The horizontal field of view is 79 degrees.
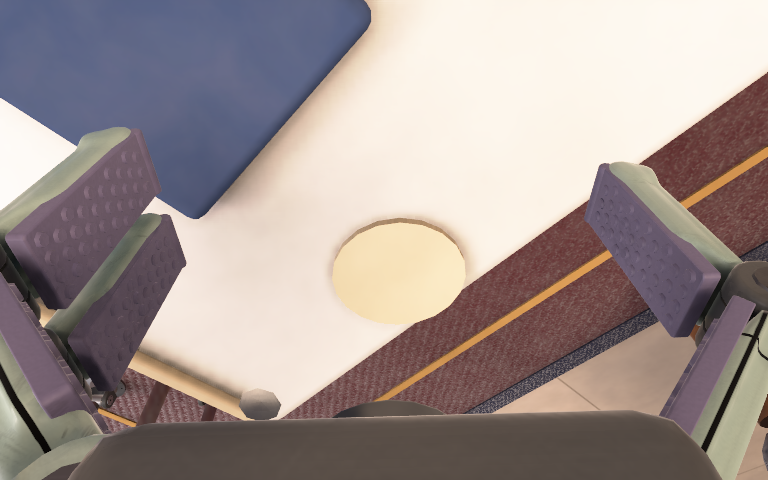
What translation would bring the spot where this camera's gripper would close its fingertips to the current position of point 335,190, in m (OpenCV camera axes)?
(-0.031, -0.020, 0.176)

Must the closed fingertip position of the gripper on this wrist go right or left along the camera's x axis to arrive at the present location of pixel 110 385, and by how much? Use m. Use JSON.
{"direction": "left", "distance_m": 0.061}

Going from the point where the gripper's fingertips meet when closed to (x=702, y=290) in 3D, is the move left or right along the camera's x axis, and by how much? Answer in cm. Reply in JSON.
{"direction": "right", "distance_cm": 6.4}

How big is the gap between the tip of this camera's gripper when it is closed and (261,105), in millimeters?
148

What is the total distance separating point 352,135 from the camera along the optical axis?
28.5 centimetres

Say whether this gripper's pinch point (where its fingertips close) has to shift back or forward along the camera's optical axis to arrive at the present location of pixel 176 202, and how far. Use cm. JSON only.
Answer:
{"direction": "forward", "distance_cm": 15.3}

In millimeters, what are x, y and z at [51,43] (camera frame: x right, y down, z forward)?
(-165, -98, 230)

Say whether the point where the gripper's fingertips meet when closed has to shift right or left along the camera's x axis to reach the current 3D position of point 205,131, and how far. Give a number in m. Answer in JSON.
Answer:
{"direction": "left", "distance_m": 0.098}

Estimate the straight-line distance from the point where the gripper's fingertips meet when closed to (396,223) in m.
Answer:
0.185

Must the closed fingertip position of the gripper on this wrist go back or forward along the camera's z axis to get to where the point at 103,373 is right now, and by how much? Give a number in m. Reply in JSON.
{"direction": "back", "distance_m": 0.030}

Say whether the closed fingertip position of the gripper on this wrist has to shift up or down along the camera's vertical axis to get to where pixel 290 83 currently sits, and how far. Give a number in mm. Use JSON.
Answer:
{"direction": "up", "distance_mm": 70}

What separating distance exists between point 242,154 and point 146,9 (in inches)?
3.25

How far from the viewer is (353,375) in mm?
1106

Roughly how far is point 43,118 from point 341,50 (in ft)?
0.549

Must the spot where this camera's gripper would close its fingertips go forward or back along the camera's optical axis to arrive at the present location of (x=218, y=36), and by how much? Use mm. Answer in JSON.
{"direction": "forward", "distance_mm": 97}

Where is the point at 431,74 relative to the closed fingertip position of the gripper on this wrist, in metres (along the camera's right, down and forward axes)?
(0.028, -0.082, 0.132)

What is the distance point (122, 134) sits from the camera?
0.371 feet

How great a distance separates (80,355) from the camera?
0.098 metres

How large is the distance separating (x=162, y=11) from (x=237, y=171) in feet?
0.293

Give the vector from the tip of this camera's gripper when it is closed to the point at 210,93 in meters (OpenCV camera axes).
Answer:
(-0.091, -0.065, 0.114)
